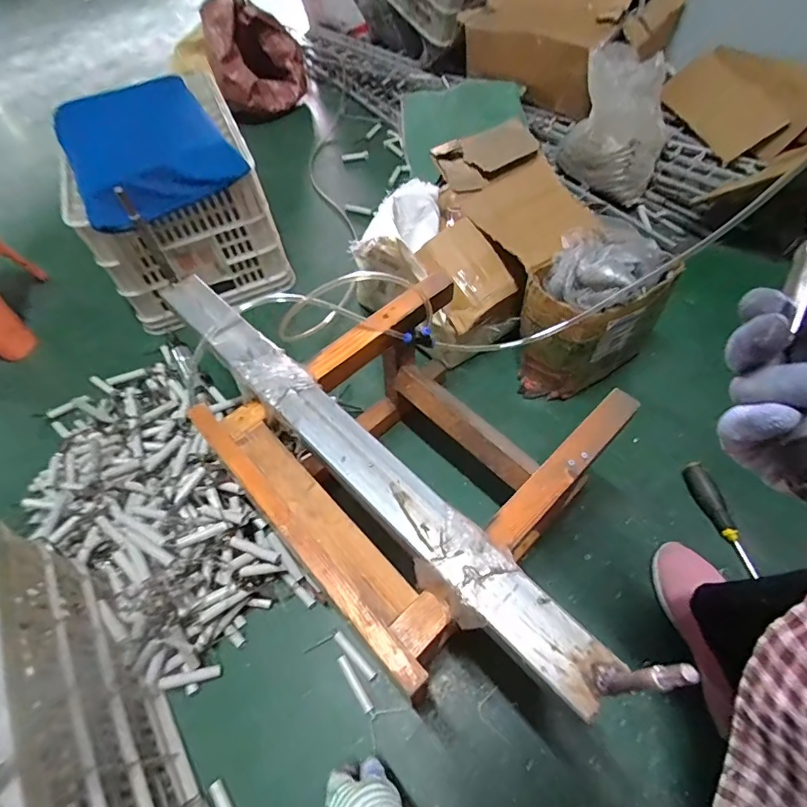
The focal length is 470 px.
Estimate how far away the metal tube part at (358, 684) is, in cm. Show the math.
Edge pixels: (340, 655), (370, 713)
Actual size: about 8.8 cm
Size in the image = sqrt((370 - 340)^2 + (713 - 655)^2) = 65 px
Distance from the camera = focal length * actual size / size in the image = 470 * 8.8 / 65 = 63.6 cm
